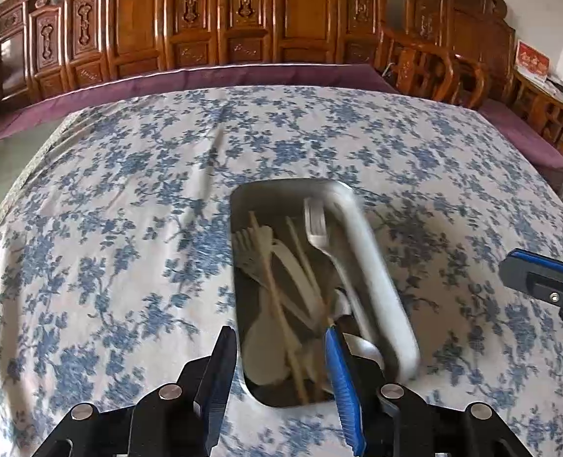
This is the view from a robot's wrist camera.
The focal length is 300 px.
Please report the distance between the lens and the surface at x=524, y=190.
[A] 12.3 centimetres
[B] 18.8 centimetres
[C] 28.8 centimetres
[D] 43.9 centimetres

D

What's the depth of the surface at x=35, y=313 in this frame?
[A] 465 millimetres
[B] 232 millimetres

B

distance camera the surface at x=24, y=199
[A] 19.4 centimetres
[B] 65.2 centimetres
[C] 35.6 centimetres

C

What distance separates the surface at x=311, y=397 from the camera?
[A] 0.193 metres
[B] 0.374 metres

A

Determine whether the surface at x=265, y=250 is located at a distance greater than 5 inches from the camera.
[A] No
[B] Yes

B

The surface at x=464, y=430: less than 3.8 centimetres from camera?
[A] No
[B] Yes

A

